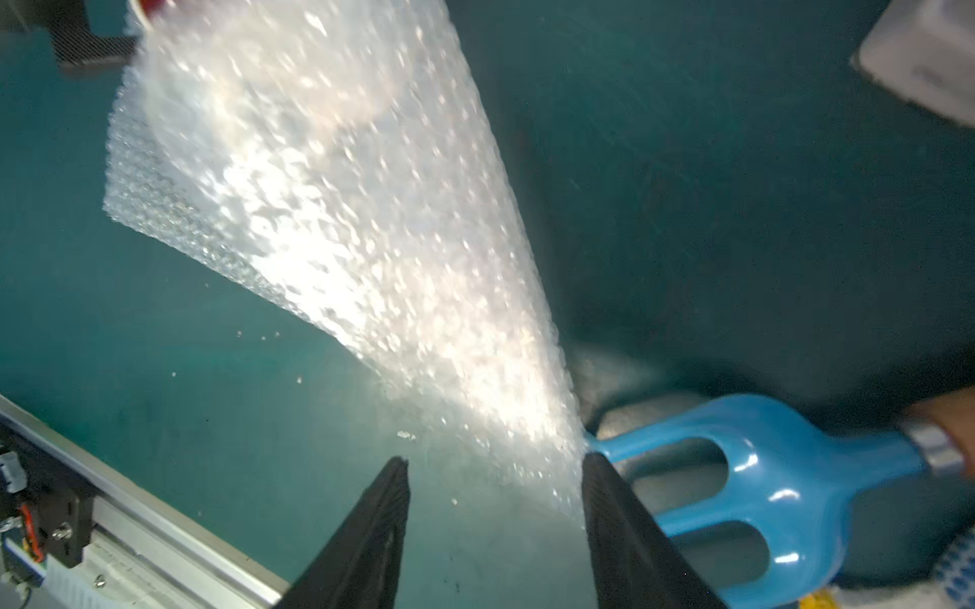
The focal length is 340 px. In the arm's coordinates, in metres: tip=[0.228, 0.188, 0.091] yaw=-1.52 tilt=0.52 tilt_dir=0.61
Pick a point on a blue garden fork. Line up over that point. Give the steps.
Blue garden fork: at (797, 472)
Going straight down, the gripper lands at: (533, 400)
Offset right in the picture ≈ 0.101 m
Offset up in the picture ≈ -0.009 m
Picture right, in the arm's axes = (cos(yaw), sin(yaw)) = (cos(-1.52), sin(-1.52)) = (0.051, -0.999)
Picture up, in the arm's axes = (-sin(yaw), cos(yaw)) = (0.999, 0.051)
Move = offset right · picture right + offset up · picture up = 0.101 · (0.051, -0.999) + (-0.009) · (0.999, 0.051) = (-0.004, -0.101) m
Goal = tip + move = (0.228, 0.188) + (-0.004, -0.101) = (0.224, 0.087) m
Length of the move = √((-0.004)² + (-0.101)²) = 0.101 m
Lined up to begin with (within 0.02 m)? 0.101 ≥ 0.02, so no
